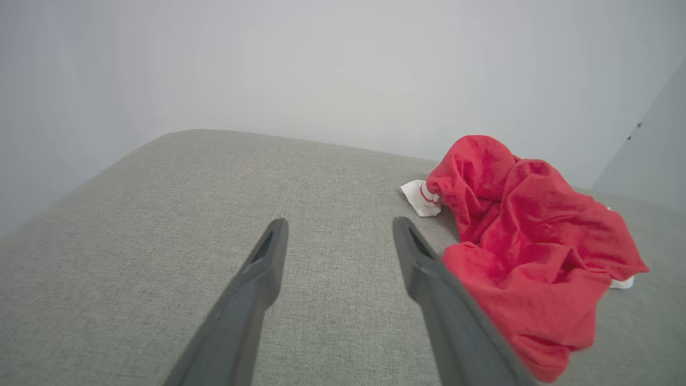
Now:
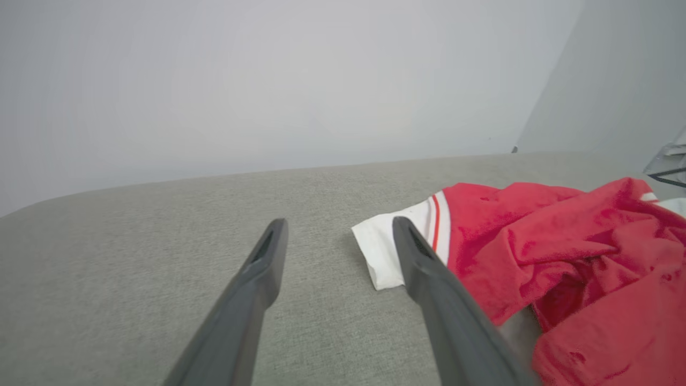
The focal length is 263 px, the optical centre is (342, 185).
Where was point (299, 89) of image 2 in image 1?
[381, 80]
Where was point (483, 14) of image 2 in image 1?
[551, 46]
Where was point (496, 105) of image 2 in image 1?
[554, 133]
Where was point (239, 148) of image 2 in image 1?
[323, 118]
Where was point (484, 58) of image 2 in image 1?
[547, 86]
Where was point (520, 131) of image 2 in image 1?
[577, 166]
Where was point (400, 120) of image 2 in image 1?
[458, 126]
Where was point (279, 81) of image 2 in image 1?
[367, 71]
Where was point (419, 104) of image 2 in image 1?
[478, 115]
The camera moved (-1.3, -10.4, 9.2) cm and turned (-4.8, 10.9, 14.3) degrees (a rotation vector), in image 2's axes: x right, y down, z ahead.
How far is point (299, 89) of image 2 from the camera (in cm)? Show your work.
In image 1: (381, 80)
Lens distortion: small
Corrected for the turn = (381, 80) rotated by (4.8, -10.9, -14.3) degrees = (301, 53)
Disparity in y = 53 - 89 = -36 px
Pixels from centre = 53 - 185 = -132 px
Depth = (focal length · move down - pixels from centre · move ahead) / disparity = (263 · (-10.4) - (-132) · 9.2) / (-36) = (-2735.2 - (-1214.4)) / (-36) = -1520.8 / (-36) = 42.2 cm
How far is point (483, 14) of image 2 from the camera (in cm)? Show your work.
In image 1: (551, 46)
Lens distortion: too large to triangulate
Depth ≈ 43.8 cm
